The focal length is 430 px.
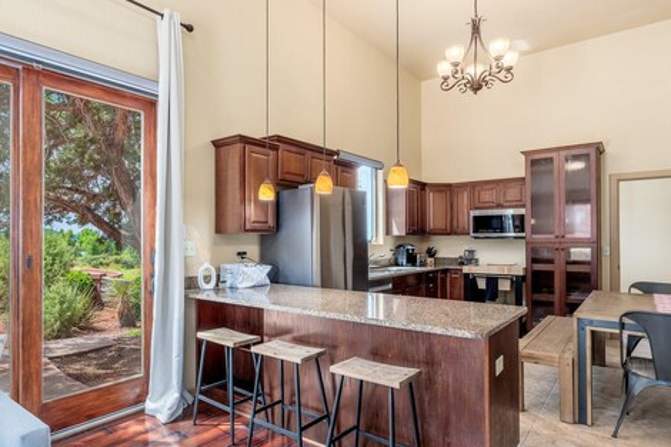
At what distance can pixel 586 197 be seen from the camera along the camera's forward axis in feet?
18.7

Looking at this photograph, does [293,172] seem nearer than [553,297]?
Yes

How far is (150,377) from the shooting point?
3.05m

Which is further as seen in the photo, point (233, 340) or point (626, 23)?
point (626, 23)

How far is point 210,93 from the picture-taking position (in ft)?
12.1

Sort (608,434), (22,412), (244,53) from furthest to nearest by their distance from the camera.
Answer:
(244,53) → (608,434) → (22,412)

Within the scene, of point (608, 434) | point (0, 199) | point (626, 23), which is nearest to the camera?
point (0, 199)

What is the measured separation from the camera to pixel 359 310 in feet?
8.36

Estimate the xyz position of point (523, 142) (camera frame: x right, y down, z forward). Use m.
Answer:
(2.68, -1.18, 6.53)

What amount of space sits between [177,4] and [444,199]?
4823 mm

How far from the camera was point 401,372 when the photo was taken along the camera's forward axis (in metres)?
2.19

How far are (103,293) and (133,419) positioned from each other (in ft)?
3.06

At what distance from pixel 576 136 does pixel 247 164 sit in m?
4.79

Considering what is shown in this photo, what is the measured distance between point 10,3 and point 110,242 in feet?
5.24

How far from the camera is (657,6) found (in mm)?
5282

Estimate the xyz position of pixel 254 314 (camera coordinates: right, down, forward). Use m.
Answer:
(-0.59, 0.66, 3.08)

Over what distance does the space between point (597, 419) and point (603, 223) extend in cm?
338

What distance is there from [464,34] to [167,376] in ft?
17.4

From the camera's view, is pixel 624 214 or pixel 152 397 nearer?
pixel 152 397

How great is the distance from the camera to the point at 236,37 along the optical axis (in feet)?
12.9

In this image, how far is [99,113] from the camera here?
9.84ft

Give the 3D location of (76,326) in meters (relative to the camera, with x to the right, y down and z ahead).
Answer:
(-1.79, 0.71, 2.82)

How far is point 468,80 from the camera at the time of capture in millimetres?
4411
